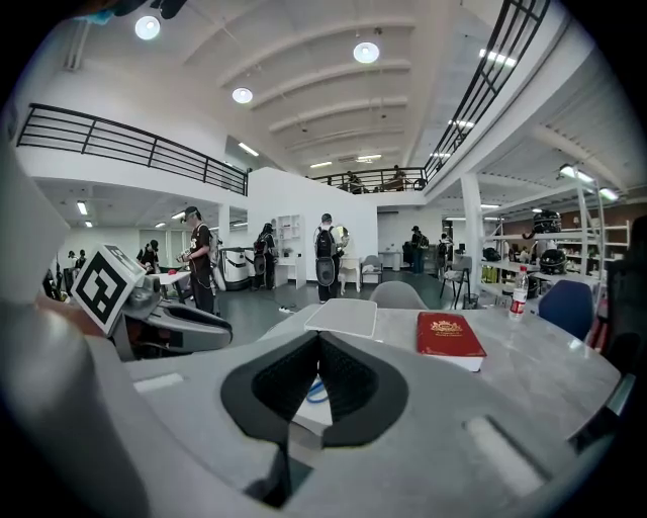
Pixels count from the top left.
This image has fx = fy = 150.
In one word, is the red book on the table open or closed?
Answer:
Closed
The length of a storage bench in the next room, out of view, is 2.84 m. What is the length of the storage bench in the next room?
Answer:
The storage bench is 2.84 m long.
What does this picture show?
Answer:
A fisheye view past a gripper's dark jaws shows a table with a red book and a bottle on it, in a large white workshop where several people are standing.
What distance separates the point at <314, 391> from the camera? A rough figure will do.
Answer:
0.3 m
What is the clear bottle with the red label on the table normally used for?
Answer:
It is normally used for holding a drink.
